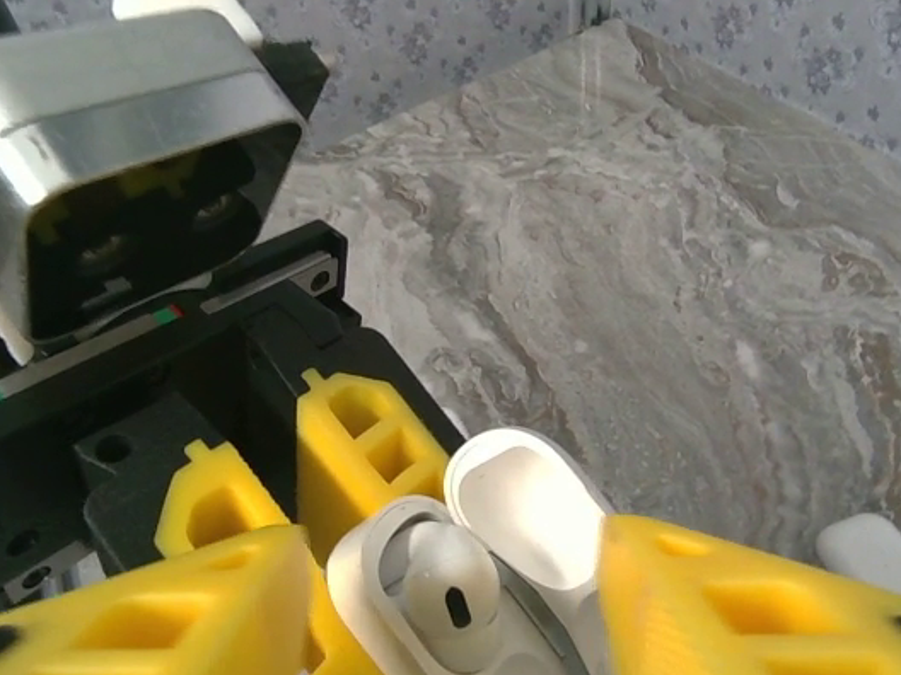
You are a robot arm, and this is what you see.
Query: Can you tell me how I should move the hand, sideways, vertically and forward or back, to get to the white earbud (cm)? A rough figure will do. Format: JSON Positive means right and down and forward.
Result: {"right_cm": 0, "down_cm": 1, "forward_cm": 0}
